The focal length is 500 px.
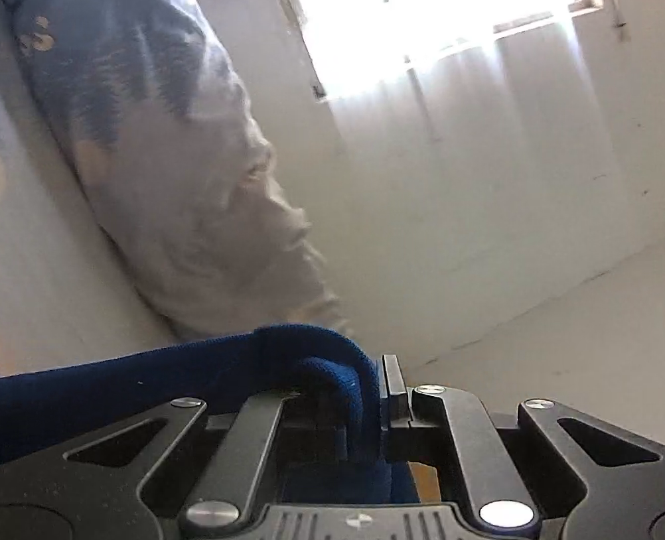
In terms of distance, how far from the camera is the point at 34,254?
532 millimetres

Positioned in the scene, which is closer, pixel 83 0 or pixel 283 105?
pixel 83 0

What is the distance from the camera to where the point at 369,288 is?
1.683 metres

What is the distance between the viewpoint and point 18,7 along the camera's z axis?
0.566 m

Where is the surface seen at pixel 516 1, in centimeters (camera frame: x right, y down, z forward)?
(60.9, -90.5, 139.4)

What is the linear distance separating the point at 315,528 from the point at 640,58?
2019 mm

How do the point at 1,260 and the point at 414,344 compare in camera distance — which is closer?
the point at 1,260

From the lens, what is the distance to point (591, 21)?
1.401m

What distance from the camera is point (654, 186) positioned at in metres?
1.721

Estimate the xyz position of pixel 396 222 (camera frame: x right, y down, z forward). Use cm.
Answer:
(21.0, -15.6, 160.3)

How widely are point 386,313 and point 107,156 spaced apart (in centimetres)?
121.6

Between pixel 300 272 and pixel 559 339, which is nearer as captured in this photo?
pixel 300 272

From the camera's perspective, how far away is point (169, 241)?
800 mm

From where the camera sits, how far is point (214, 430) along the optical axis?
87mm

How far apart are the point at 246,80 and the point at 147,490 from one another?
142.4 centimetres

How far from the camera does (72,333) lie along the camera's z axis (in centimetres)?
55.5

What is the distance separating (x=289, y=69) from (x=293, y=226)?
0.647 m

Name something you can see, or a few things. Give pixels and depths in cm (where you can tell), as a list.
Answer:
- blue knit garment [33,395]
- rolled duvet [125,62]: 66.0 cm
